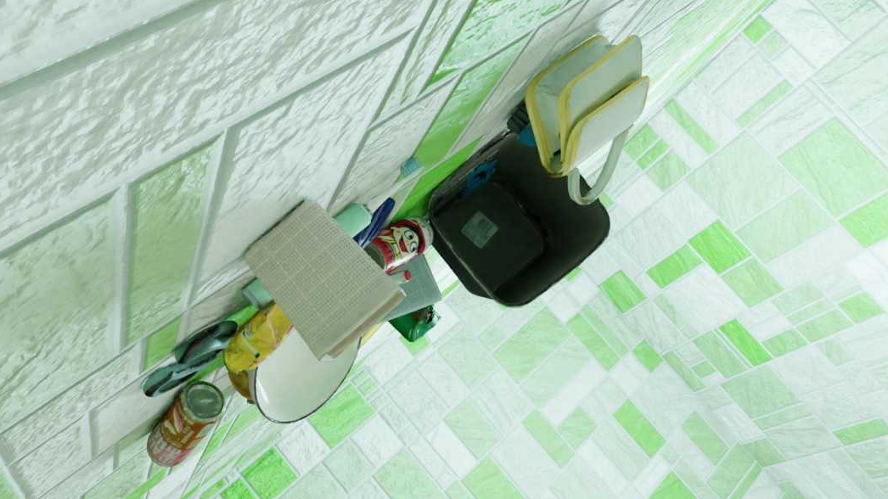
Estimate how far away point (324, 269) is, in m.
0.625
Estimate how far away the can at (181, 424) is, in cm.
98.1
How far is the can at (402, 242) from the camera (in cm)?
98.9
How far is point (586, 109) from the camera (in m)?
0.892
